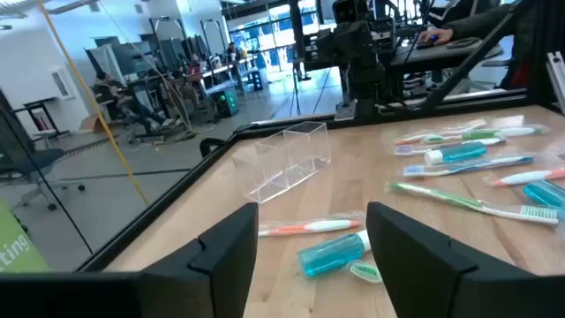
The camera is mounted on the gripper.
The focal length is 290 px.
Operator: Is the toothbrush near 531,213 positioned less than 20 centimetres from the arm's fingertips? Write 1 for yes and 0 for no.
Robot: 0
